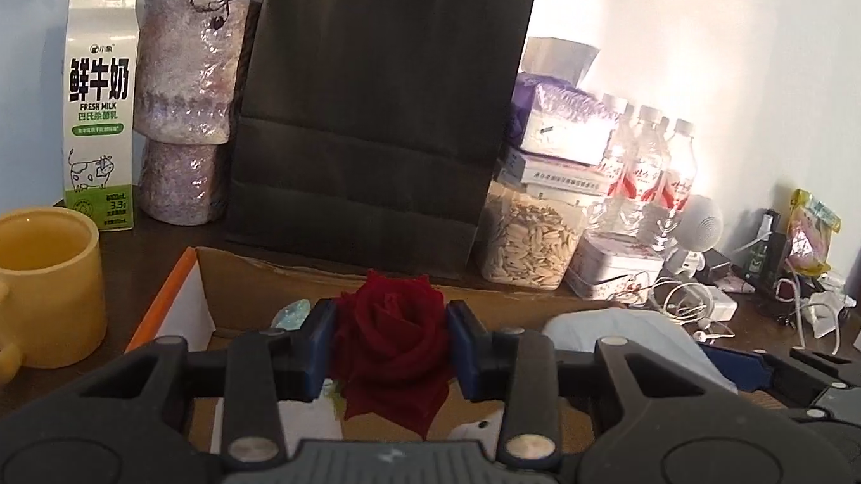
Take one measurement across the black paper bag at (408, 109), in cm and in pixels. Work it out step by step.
Real span ≈ 25.5 cm
Edge pixels: (248, 76), (505, 129)
Apparent span = sqrt((505 - 248)^2 + (129 - 76)^2) = 262 px
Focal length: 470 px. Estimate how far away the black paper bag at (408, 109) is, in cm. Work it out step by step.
Depth = focal length * real span / apparent span = 470 * 25.5 / 262 = 45.7 cm
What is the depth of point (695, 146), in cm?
59.6
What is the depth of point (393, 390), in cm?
13.4
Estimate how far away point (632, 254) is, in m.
0.496
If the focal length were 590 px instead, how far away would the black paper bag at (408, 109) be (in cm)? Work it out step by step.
Depth = focal length * real span / apparent span = 590 * 25.5 / 262 = 57.4 cm
